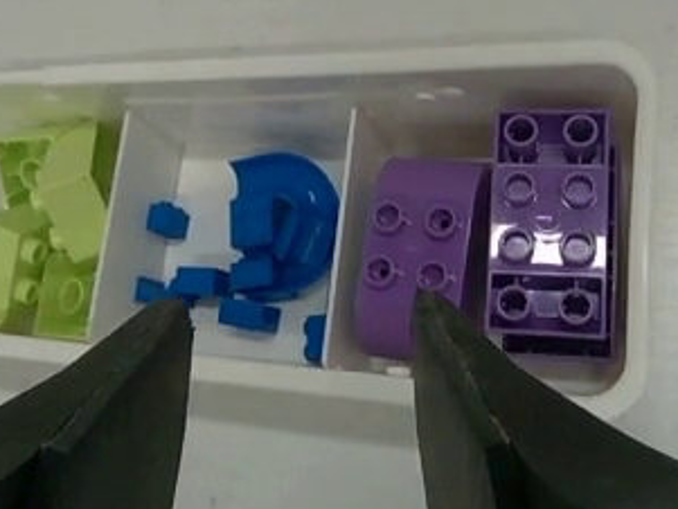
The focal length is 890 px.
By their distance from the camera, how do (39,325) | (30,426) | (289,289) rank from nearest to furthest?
1. (30,426)
2. (289,289)
3. (39,325)

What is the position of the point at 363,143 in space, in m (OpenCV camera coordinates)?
(0.008, -0.035, 0.280)

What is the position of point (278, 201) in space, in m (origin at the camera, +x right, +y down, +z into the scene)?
(-0.021, -0.018, 0.301)

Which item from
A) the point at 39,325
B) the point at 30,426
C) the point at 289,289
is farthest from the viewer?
the point at 39,325

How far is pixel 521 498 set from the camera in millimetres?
70

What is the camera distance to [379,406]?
29.8 cm

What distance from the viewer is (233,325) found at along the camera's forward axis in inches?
11.88

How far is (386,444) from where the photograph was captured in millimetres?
294

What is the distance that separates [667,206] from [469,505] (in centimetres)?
21.3

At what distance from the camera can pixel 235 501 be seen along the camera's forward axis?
310 mm

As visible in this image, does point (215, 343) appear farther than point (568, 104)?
Yes

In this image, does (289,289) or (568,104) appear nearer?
(568,104)

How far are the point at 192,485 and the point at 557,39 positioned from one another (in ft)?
0.656

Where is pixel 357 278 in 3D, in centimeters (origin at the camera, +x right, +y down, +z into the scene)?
(0.5, 0.7, 27.5)

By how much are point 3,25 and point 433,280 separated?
0.854ft

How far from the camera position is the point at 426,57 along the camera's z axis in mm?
248

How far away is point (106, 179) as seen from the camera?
314 mm

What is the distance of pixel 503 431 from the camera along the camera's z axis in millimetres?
88

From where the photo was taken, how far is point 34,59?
389mm

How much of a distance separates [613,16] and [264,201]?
13.2cm

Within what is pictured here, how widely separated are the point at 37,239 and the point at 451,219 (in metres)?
0.154

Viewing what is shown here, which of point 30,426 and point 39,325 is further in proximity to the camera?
point 39,325

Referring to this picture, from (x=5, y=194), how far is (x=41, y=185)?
5.3 cm
